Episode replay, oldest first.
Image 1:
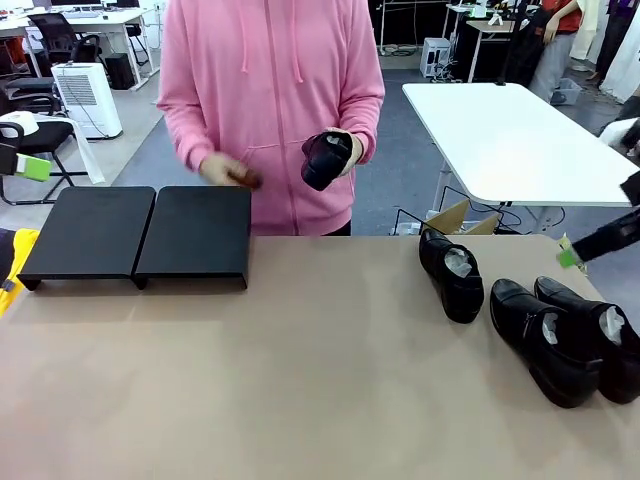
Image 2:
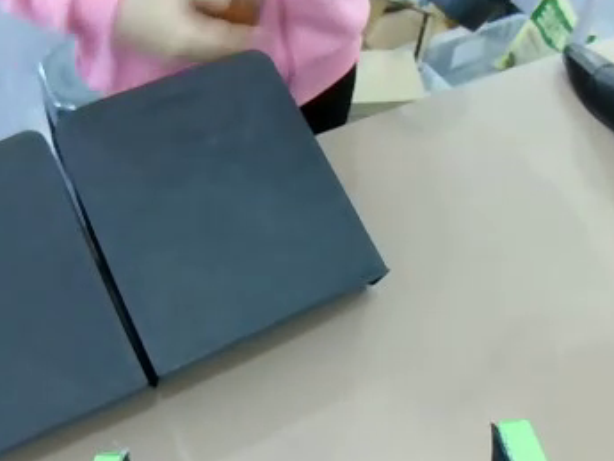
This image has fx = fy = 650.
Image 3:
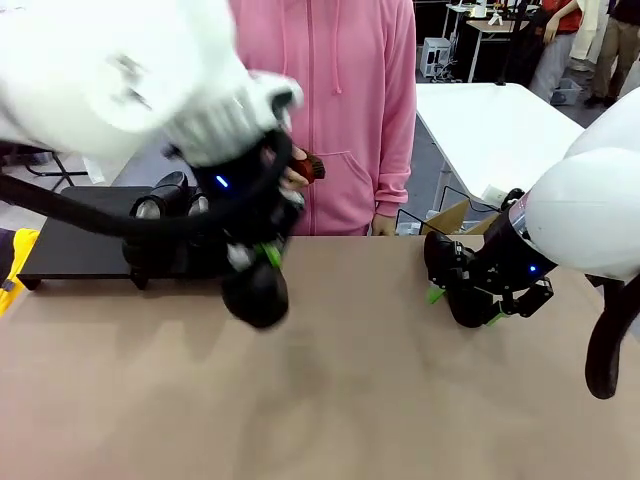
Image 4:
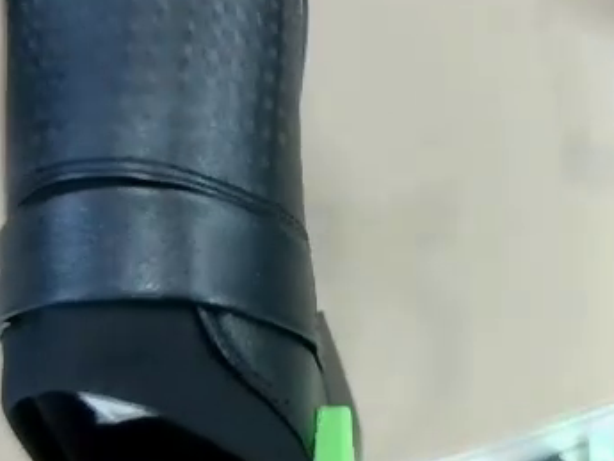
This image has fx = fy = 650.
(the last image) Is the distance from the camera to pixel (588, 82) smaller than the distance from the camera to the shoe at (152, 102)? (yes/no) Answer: no
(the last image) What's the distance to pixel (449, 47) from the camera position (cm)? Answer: 42.0
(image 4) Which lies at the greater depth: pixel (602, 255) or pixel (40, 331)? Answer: pixel (602, 255)
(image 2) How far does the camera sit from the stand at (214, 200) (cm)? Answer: 54.6
